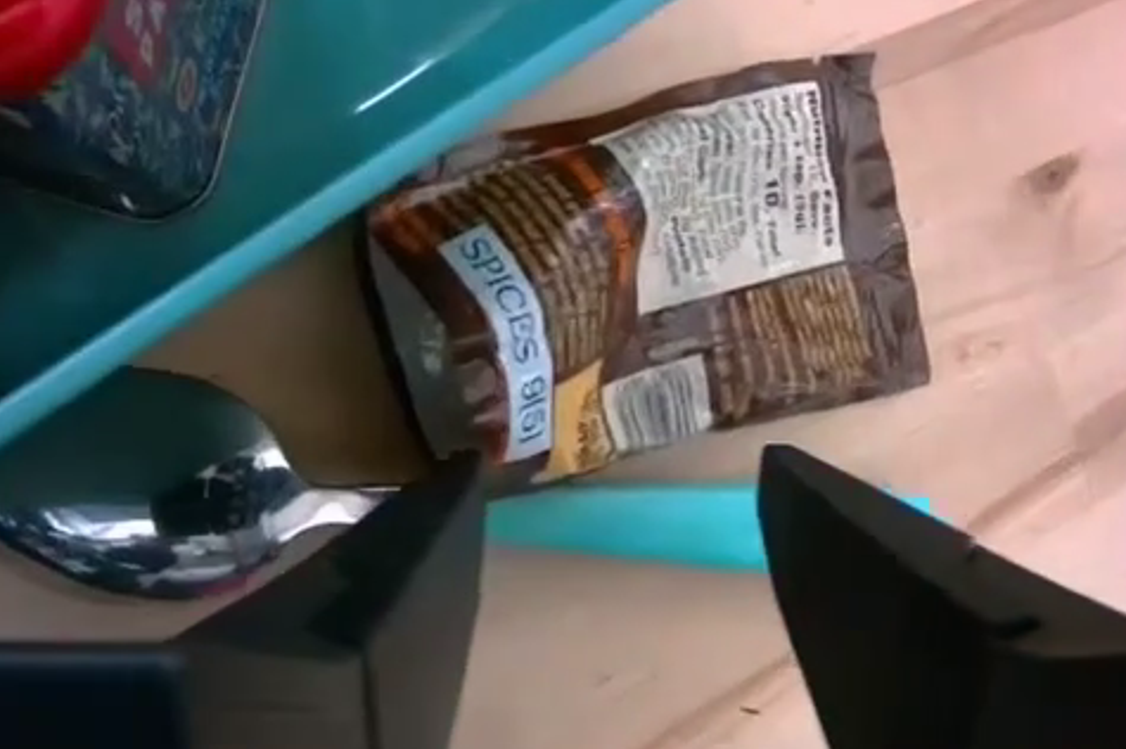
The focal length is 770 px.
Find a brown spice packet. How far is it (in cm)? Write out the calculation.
Location: (648, 266)
Edges: (607, 115), (688, 435)
Apparent size = √((688 - 607)² + (435 - 115)²) = 330 px
Actual size ≈ 6.3 cm
Depth = focal length · actual size / apparent size = 770 · 6.3 / 330 = 14.7 cm
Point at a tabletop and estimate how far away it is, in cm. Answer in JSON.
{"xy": [1120, 193], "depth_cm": 20.0}
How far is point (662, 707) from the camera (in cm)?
16.1
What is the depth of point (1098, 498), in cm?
19.9
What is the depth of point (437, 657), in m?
0.079
